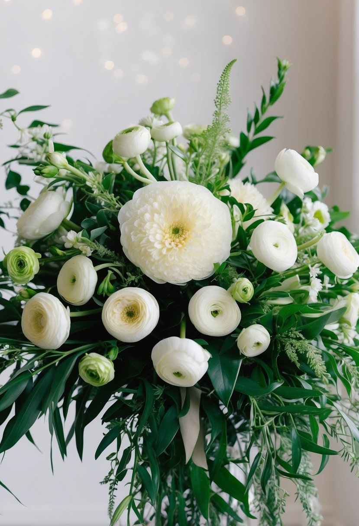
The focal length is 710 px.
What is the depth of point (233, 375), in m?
0.649
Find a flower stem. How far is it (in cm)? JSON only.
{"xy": [85, 312], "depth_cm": 68.3}
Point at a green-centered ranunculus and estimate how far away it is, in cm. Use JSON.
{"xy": [21, 264], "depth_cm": 65.8}
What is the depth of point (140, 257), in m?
0.656
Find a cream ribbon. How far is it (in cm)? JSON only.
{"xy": [192, 428], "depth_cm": 66.0}
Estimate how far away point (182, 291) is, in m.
0.724
